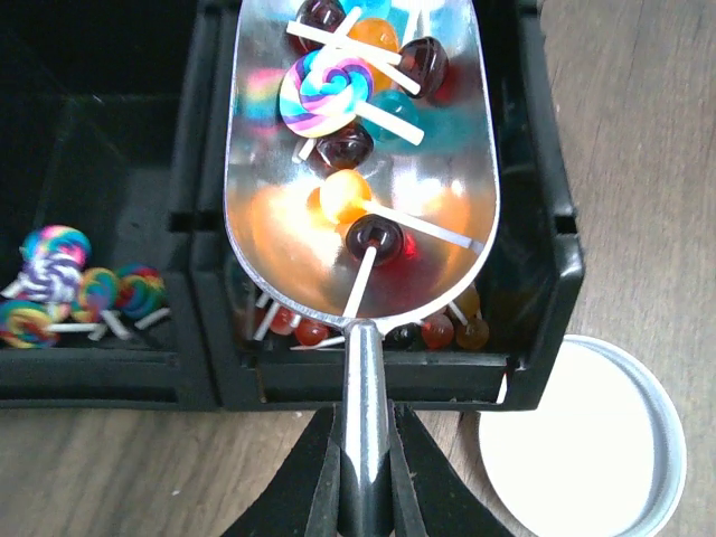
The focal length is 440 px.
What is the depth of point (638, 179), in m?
0.233
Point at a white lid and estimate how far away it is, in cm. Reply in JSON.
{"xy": [582, 435], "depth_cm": 19.2}
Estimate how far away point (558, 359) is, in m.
0.202
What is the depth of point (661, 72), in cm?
25.7
